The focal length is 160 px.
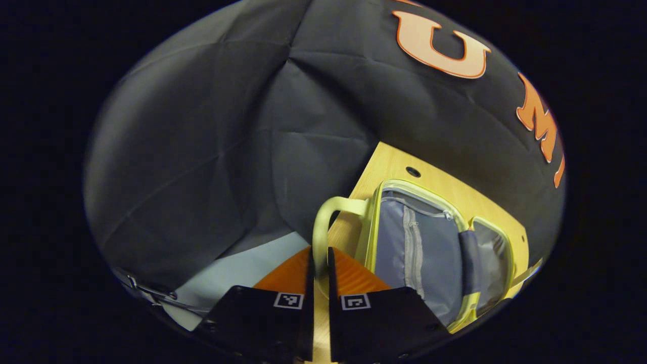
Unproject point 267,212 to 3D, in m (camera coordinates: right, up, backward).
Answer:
(-0.263, -0.144, -0.729)

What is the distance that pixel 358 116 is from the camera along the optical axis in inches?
20.44

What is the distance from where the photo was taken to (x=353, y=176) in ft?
2.161

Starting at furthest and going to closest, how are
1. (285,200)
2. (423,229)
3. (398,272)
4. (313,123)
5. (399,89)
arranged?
(285,200) > (313,123) > (399,89) > (423,229) > (398,272)

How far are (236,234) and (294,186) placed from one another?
407 millimetres

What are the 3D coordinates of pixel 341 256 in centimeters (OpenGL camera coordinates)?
(1.5, -6.7, -12.1)

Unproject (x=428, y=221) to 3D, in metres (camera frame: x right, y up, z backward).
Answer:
(0.211, -0.081, -0.267)

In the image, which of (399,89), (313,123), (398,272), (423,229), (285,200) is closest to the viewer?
(398,272)

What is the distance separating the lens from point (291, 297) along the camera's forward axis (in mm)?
59

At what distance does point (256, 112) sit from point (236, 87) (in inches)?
5.42

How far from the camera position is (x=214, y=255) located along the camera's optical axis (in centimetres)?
65.5

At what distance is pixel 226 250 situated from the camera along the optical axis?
2.335 feet

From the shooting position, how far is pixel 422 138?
0.475 meters

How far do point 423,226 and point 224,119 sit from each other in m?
0.588

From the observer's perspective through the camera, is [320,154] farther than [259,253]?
No

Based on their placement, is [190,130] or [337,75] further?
[337,75]

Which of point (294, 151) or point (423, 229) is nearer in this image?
point (423, 229)

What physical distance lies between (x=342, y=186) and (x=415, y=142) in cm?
36.5

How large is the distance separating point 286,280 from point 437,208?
342mm

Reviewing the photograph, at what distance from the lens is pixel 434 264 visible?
192 millimetres

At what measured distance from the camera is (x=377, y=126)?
520mm

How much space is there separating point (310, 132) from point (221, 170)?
351 millimetres

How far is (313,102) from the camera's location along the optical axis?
19.55 inches
